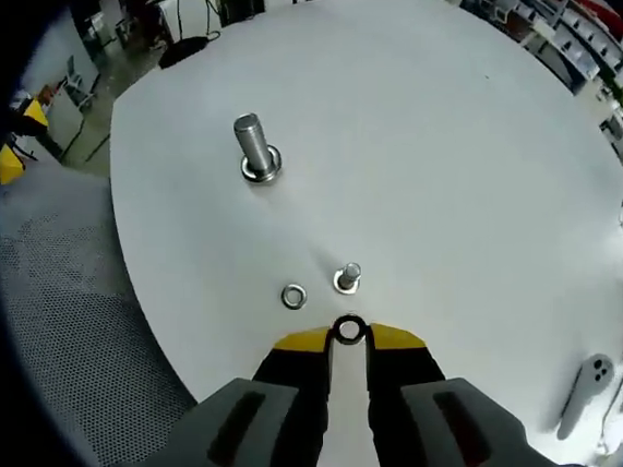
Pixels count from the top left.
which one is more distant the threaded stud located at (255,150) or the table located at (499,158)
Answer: The table.
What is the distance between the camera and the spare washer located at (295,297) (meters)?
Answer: Approx. 0.171 meters.
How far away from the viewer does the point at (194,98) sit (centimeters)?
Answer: Approx. 25.3 centimeters.
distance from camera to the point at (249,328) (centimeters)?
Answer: Approx. 16.5 centimeters.
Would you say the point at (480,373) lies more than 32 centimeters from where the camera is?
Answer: No.
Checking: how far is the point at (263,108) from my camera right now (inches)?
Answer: Approx. 9.1 inches.
